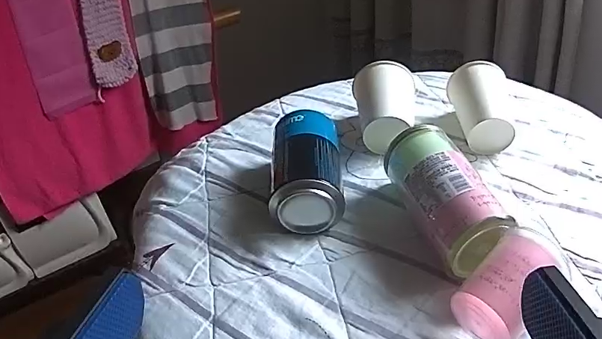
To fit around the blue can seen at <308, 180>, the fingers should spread 5.9 centimeters.
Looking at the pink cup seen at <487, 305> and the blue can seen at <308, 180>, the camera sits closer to the pink cup.
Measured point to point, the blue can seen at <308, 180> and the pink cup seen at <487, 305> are 17.3 centimeters apart.
